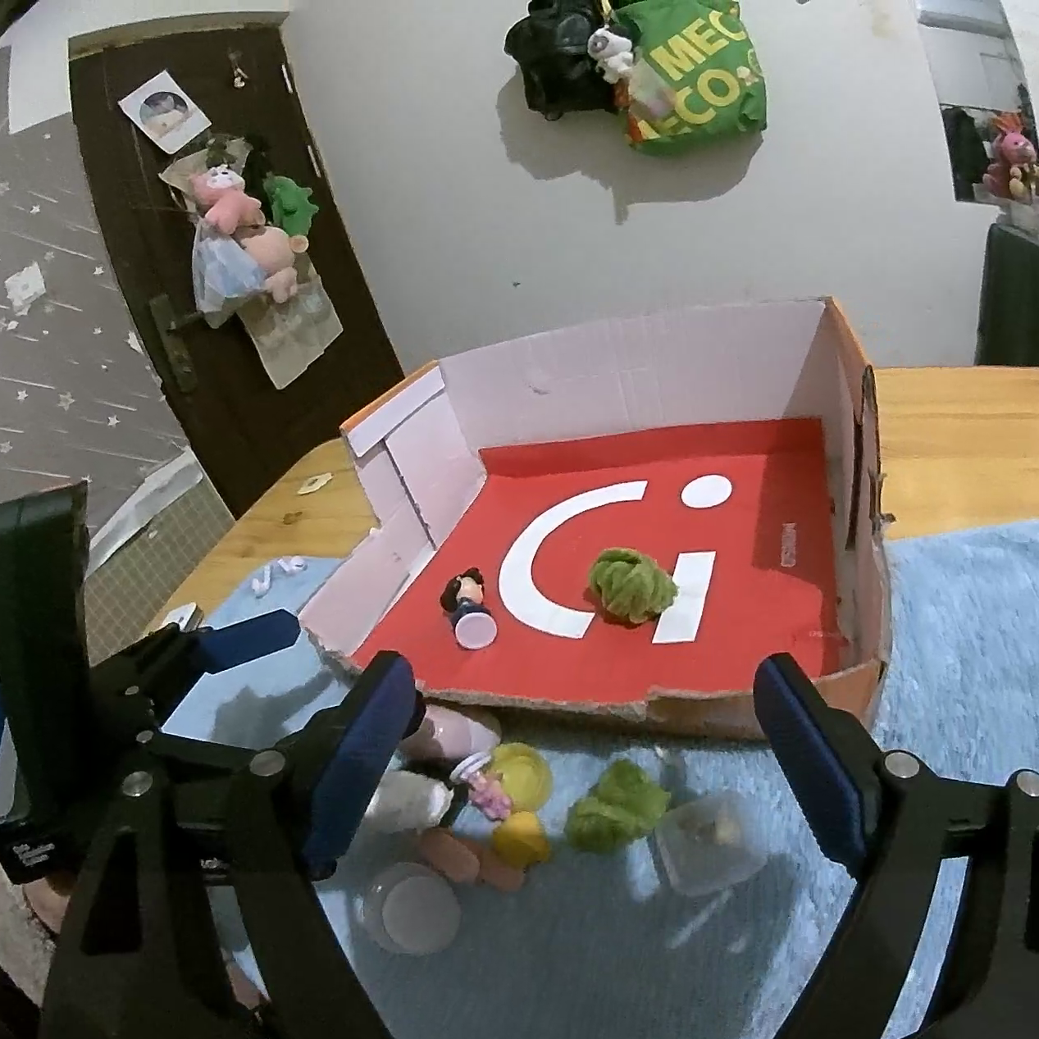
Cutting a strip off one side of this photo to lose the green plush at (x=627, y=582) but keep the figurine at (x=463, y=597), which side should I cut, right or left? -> right
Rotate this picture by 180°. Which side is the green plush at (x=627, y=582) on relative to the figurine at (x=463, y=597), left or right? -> left
